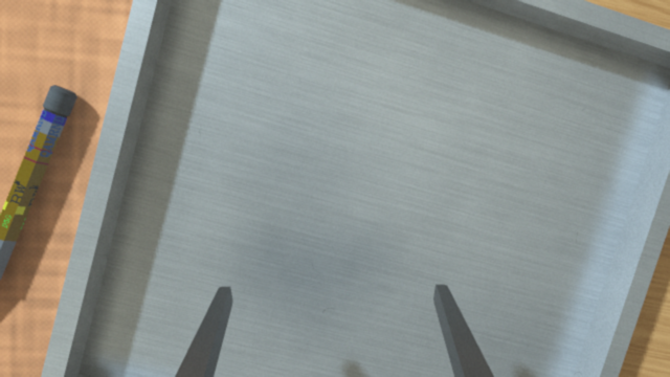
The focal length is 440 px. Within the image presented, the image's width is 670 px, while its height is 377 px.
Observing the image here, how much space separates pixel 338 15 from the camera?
0.165 meters

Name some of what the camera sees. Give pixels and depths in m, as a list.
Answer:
- tray (372, 189): 0.172 m
- pencil (34, 168): 0.157 m

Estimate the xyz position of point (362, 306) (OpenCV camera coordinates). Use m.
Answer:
(0.011, 0.048, 0.176)

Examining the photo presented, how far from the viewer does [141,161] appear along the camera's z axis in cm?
16.4

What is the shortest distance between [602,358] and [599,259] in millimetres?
40

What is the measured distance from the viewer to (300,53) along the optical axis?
0.542ft

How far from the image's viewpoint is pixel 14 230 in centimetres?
16.0

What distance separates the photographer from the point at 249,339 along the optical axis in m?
0.174

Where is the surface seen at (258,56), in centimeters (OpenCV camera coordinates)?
(-2.9, -5.0, 16.4)

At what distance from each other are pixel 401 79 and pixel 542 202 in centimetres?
7.7

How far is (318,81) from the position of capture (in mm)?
167

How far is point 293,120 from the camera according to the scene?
16.7 cm

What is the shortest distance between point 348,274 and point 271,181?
0.158ft

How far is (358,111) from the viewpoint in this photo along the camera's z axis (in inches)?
6.65

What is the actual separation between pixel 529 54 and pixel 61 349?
207mm
